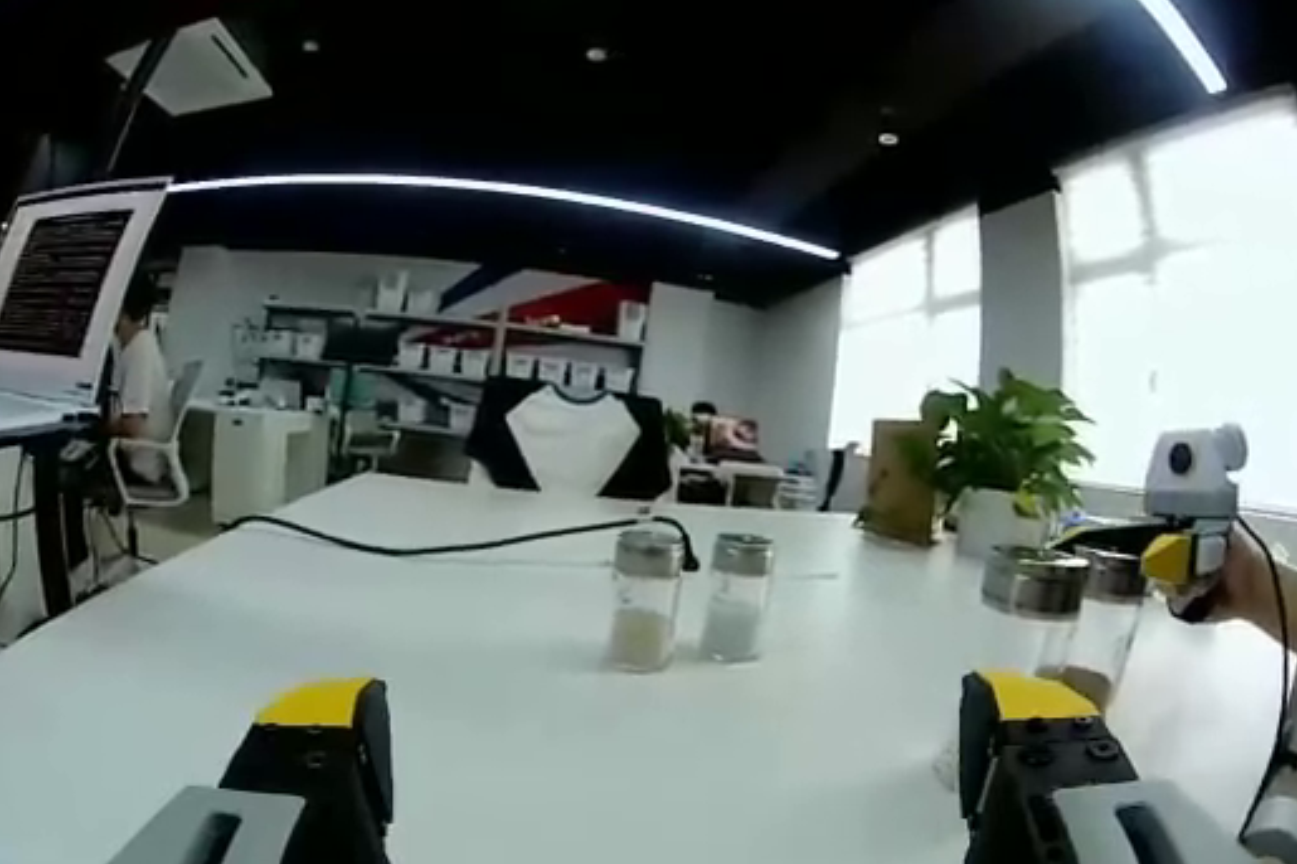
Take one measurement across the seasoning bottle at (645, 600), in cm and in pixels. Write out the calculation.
Actual size ≈ 3.9 cm
Opposite edges: (617, 598), (677, 603)
Apparent size = √((677 - 617)² + (603 - 598)²) = 60 px
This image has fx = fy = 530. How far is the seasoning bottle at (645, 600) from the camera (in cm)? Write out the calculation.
Distance = focal length × actual size / apparent size = 530 × 3.9 / 60 = 34.5 cm
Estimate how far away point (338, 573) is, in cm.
40.4
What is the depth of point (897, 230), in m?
3.58
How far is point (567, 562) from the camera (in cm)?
58.5
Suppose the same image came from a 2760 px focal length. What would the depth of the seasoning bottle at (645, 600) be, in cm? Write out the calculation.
Distance = focal length × actual size / apparent size = 2760 × 3.9 / 60 = 179.4 cm
